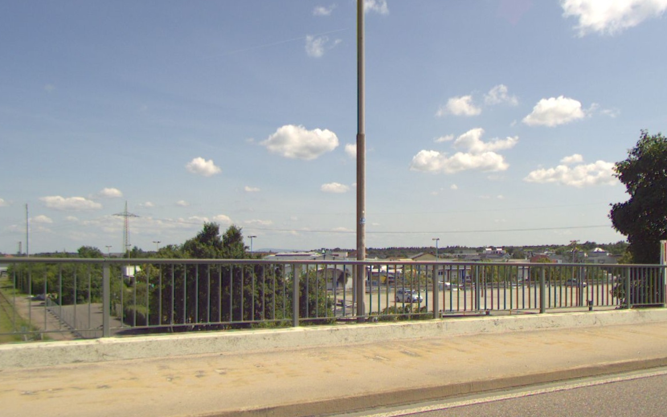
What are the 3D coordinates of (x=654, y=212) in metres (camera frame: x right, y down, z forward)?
(13.29, 0.19, 23.08)

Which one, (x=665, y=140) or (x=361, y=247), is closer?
(x=361, y=247)

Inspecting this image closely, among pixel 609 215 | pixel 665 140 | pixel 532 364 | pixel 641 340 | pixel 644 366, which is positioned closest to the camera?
pixel 532 364

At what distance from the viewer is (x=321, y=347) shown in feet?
24.0

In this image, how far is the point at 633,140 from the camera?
24.4m

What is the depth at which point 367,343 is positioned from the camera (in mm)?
7694

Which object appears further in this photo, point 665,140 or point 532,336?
point 665,140

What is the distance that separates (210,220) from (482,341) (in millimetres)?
42698

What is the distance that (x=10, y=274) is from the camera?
6.27m

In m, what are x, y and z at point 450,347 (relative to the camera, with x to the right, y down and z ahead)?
(1.57, 1.80, 7.41)

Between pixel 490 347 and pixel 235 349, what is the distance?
3.44 meters

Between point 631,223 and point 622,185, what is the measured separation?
14.0 feet

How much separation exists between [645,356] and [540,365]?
6.55ft

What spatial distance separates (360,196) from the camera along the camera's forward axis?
28.8 feet

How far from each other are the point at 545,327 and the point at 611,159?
60.0 feet

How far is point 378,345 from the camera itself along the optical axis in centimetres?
750

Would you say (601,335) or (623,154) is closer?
(601,335)

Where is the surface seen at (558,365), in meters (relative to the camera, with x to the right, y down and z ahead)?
(2.69, 1.81, 6.55)

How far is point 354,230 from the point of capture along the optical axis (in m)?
8.77

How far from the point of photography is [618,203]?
24.8m

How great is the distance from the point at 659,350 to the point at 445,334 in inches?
117

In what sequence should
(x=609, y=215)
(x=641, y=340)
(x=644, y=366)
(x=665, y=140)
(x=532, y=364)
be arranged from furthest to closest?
(x=609, y=215), (x=665, y=140), (x=641, y=340), (x=644, y=366), (x=532, y=364)

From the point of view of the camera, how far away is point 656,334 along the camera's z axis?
898 centimetres
